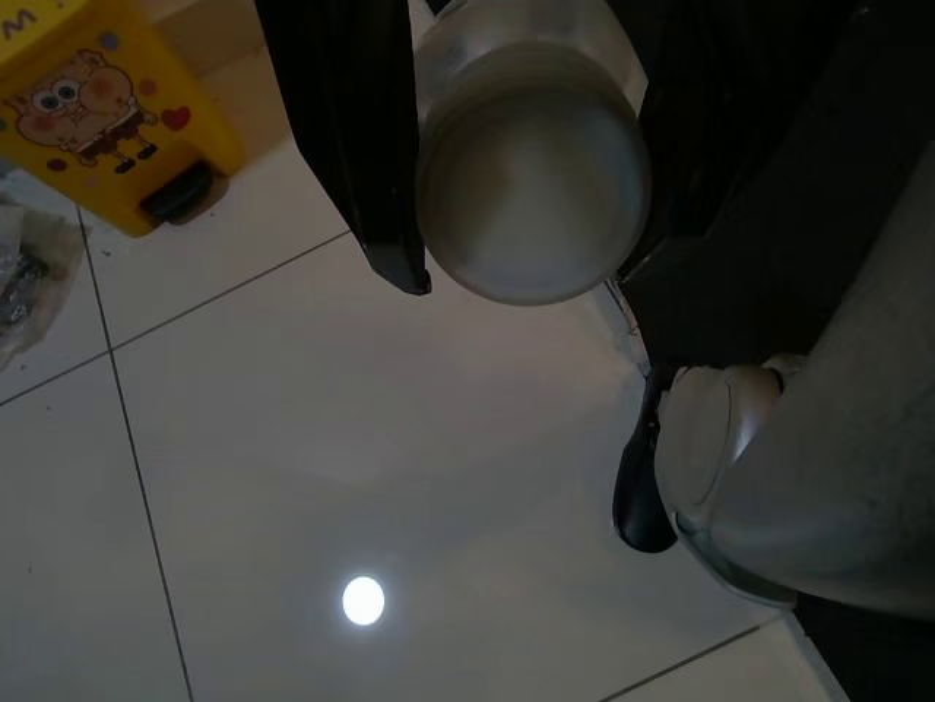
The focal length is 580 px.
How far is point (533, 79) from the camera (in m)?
0.077
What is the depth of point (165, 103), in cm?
57.9
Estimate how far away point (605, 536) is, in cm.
56.0
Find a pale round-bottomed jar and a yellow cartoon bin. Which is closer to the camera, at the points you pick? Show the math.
Pale round-bottomed jar: pixel (535, 168), depth ≈ 8.2 cm
Yellow cartoon bin: pixel (102, 103), depth ≈ 53.0 cm
Comparison: 8.2 < 53.0
Answer: pale round-bottomed jar
